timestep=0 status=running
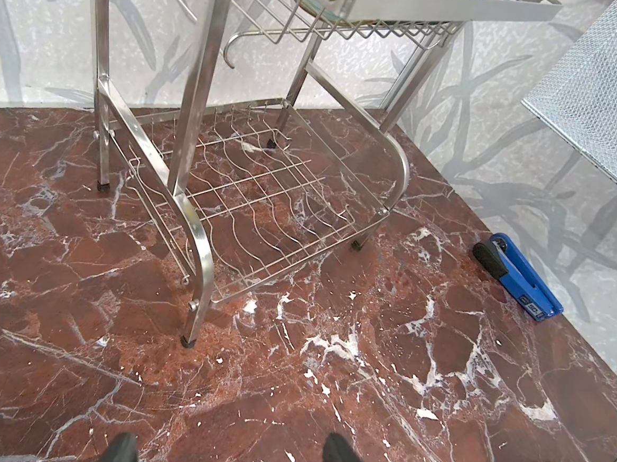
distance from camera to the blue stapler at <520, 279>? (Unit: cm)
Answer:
68.2
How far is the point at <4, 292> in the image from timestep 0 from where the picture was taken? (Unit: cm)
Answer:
30.2
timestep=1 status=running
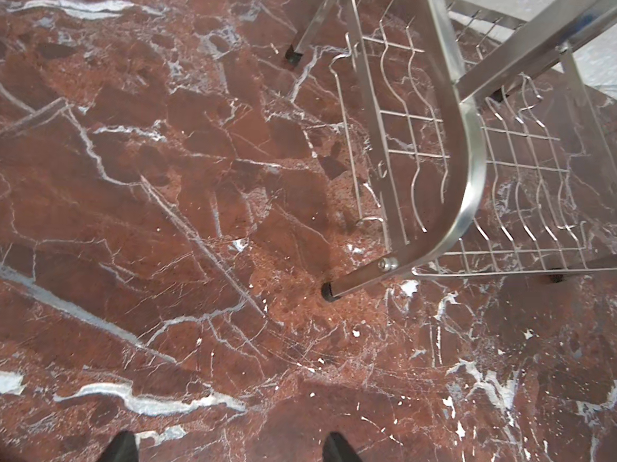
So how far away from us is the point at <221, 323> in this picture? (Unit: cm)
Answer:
25.8
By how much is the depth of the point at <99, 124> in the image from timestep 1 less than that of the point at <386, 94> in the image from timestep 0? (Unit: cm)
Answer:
70.6
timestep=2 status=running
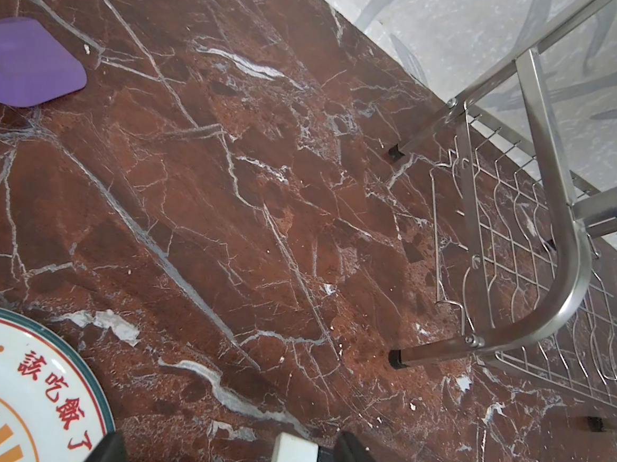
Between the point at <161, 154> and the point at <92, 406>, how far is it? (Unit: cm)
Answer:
18.3
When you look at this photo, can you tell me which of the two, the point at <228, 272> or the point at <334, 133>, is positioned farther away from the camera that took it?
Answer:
point at <334, 133>
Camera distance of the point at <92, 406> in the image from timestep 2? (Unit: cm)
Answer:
17.6
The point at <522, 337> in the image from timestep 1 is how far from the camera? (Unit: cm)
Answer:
42.4
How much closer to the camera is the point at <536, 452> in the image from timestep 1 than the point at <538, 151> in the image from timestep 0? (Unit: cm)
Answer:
39.7
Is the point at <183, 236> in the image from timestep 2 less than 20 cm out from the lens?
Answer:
No.
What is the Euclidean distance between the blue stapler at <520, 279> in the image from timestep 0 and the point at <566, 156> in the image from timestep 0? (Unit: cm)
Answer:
23.3
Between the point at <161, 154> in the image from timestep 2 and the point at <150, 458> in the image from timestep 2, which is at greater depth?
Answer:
point at <161, 154> in the image from timestep 2
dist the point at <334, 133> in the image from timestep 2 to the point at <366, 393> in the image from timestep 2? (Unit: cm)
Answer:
25.3
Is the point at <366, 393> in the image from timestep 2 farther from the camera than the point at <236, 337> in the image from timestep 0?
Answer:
No.
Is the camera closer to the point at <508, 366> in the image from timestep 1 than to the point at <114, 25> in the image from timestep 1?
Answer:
No.
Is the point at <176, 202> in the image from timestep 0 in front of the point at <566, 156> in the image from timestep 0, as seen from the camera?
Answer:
Yes.
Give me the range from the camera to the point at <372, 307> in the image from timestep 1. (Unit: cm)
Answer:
33.5
